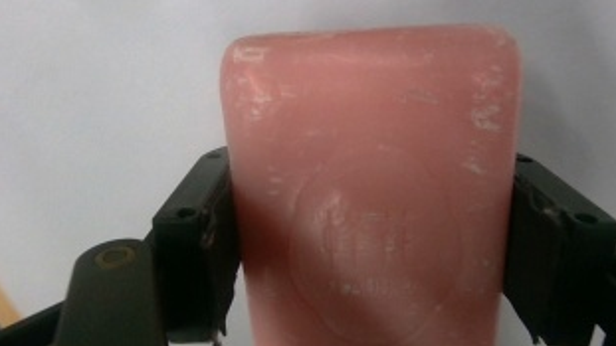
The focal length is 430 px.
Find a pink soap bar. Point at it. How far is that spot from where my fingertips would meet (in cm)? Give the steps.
Where the fingertips would meet: at (354, 182), depth ~ 11.2 cm
Pink soap bar: at (371, 113), depth ~ 6.3 cm
Forward = object depth - fingertip depth = 6.3 - 11.2 = -4.9 cm
Right of the fingertips ~ -0.1 cm
Down from the fingertips ~ -1.3 cm
Straight-line distance = sqrt(forward**2 + right**2 + down**2) = sqrt((-4.9)**2 + (-0.1)**2 + (-1.3)**2) = 5.1 cm
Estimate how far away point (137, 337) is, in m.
0.050
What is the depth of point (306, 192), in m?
0.067
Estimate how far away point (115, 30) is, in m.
0.135
